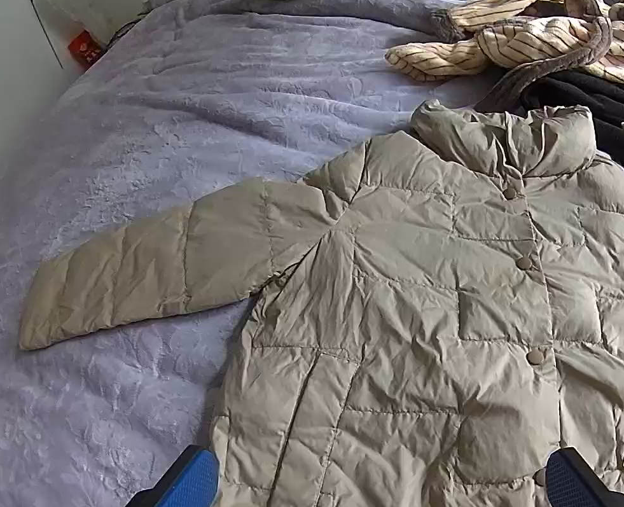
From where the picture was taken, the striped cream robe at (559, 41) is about 455 mm away.
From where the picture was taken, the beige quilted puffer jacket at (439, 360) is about 285 mm away.
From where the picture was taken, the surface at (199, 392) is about 342 mm away.
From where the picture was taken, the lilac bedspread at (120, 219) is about 534 mm away.
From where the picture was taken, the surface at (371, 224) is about 389 mm away.
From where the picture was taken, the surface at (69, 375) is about 383 mm away.
